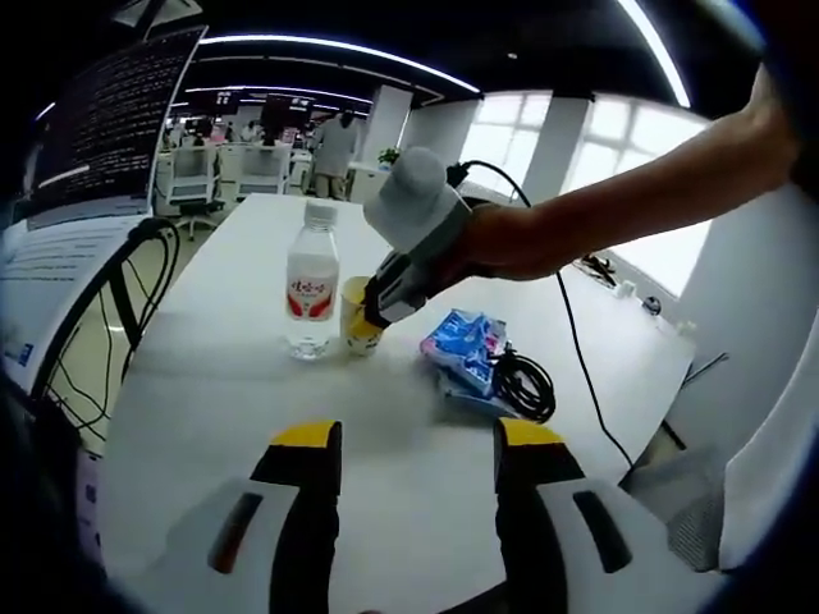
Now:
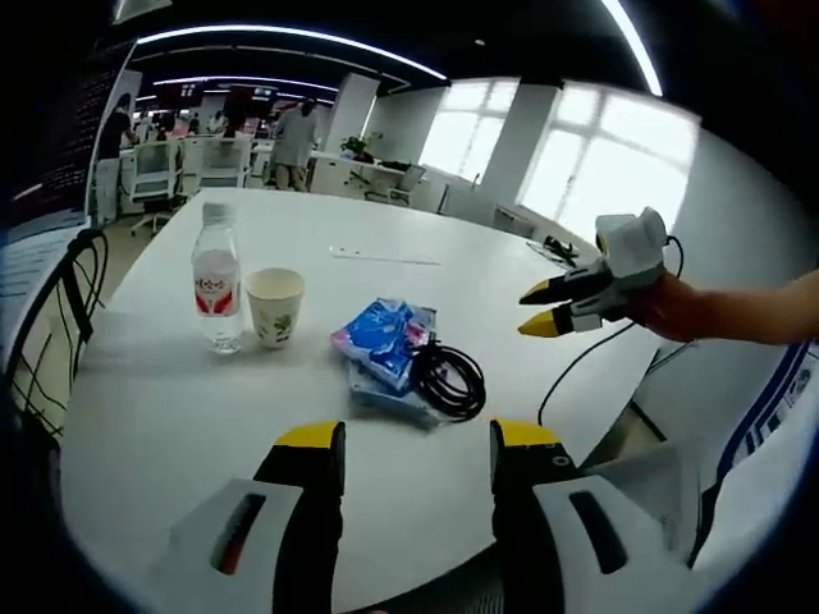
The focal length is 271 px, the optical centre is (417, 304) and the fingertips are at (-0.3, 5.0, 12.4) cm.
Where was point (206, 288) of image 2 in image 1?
[304, 291]
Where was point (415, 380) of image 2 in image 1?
[497, 386]
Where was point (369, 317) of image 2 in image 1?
[449, 327]
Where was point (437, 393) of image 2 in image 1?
[516, 398]
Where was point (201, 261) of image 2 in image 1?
[300, 263]
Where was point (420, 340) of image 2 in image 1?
[496, 350]
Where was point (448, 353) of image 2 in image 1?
[522, 362]
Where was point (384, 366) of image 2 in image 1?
[473, 373]
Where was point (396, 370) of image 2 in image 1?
[482, 376]
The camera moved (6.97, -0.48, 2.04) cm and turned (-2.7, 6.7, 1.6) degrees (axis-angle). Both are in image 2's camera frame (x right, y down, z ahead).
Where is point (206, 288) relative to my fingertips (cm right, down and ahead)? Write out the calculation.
In image 1: (304, 291)
Lens distortion: too large to triangulate
Depth by eye ≈ 20.6 cm
Right of the camera ≈ -20.7 cm
Down from the camera ≈ -1.6 cm
From the fingertips = (right, down, depth) - fingertips = (-20.7, -1.6, 20.6) - (-0.3, 5.0, 12.4) = (-20.4, -6.6, 8.2) cm
Is that point where the fingertips would close? no
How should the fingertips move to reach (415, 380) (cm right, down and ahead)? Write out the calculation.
In image 1: (497, 386)
Lens distortion: too large to triangulate
Depth by eye ≈ 32.0 cm
Right of the camera ≈ -0.3 cm
Down from the camera ≈ 9.2 cm
From the fingertips = (right, down, depth) - fingertips = (-0.3, 9.2, 32.0) - (-0.3, 5.0, 12.4) = (0.0, 4.2, 19.6) cm
Is that point where the fingertips would close? no
